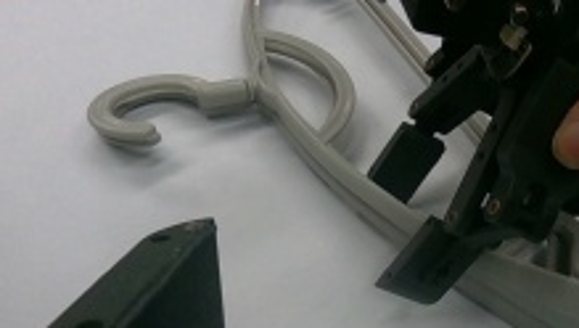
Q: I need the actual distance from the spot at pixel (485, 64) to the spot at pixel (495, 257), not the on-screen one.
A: roughly 3.0 inches
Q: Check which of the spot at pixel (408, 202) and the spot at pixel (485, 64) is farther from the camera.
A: the spot at pixel (408, 202)
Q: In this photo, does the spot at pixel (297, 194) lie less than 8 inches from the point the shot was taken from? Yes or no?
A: no
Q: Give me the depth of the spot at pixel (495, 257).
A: roughly 8.4 inches
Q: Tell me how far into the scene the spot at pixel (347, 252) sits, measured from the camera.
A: roughly 10.1 inches
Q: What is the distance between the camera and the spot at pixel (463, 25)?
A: roughly 7.5 inches
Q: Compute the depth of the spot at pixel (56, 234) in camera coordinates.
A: roughly 10.6 inches
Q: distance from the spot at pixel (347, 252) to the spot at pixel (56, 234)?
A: roughly 5.0 inches
